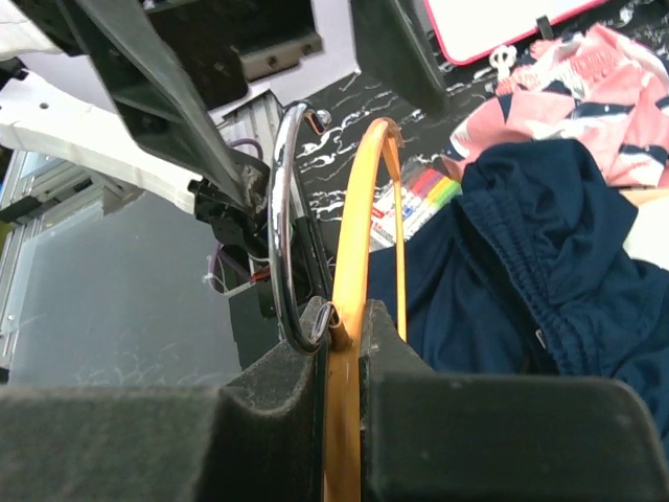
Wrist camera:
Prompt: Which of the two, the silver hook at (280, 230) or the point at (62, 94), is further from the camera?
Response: the point at (62, 94)

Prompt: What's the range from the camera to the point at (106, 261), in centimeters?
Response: approx. 74.3cm

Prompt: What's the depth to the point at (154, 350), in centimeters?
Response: approx. 59.6cm

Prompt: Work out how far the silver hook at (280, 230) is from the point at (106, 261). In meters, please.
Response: approx. 0.733m

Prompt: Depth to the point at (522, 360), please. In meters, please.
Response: approx. 0.334m

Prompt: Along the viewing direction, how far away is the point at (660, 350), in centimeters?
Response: approx. 26.0cm

